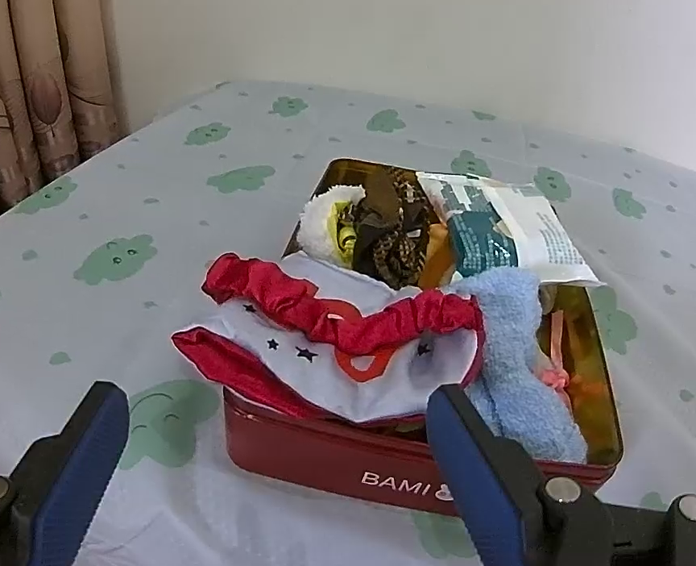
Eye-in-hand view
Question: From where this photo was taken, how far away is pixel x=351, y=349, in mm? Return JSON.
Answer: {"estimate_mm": 197}

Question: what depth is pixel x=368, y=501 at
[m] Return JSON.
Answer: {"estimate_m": 0.209}

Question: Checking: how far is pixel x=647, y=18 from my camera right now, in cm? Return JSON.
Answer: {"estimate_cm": 48.1}

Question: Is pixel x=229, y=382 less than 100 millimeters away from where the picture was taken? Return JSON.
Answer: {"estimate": false}

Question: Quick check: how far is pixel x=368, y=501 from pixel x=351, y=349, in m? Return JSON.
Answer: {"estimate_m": 0.074}

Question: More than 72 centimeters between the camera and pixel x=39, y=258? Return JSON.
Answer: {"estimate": false}

